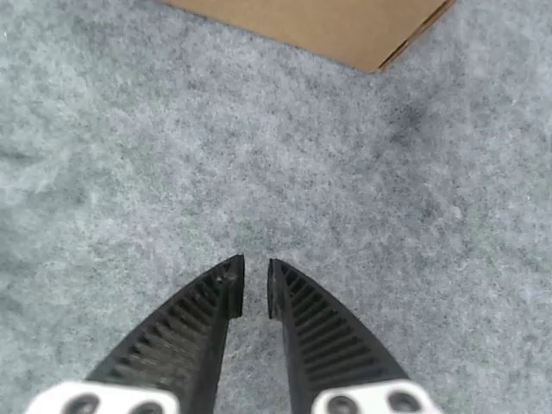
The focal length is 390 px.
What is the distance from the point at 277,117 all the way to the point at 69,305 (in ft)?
0.44

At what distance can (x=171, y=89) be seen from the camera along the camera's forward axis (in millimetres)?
202

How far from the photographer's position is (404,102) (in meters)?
0.22

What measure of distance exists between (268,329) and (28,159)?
14.0cm

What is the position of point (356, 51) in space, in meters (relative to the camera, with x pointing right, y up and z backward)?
(0.043, 0.076, -0.199)

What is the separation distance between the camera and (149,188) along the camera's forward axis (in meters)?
0.19

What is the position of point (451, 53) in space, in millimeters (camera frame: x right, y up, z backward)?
(106, 88, -232)

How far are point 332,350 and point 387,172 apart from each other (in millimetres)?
145

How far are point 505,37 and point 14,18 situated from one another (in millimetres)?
272

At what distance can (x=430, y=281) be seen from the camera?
220mm

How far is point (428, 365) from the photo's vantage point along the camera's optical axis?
0.709 ft

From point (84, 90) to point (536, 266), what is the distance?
26.7 centimetres

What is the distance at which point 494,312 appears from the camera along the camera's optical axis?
22.5 cm

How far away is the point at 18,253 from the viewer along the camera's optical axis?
0.565ft

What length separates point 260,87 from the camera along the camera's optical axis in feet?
0.69

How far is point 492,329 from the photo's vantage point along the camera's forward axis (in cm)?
22.5

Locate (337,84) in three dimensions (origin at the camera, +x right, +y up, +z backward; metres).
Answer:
(0.037, 0.065, -0.217)

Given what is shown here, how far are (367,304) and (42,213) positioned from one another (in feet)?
0.55
